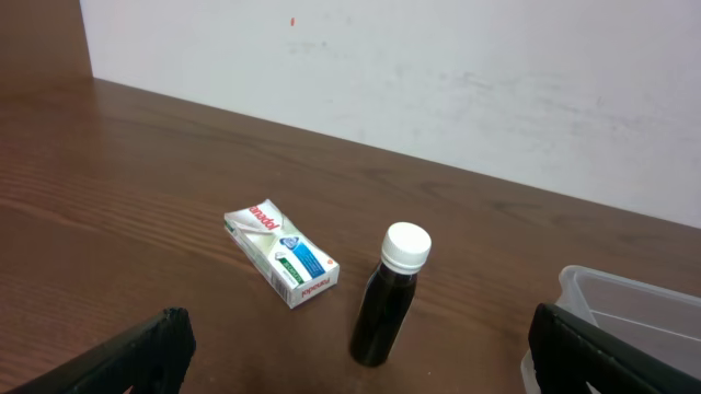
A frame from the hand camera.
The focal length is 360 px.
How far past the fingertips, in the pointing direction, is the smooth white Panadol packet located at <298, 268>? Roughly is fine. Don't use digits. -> seventeen centimetres
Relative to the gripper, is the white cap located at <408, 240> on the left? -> no
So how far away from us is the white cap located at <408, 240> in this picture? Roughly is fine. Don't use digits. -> twenty-two centimetres
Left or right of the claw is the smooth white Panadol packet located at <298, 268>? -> left
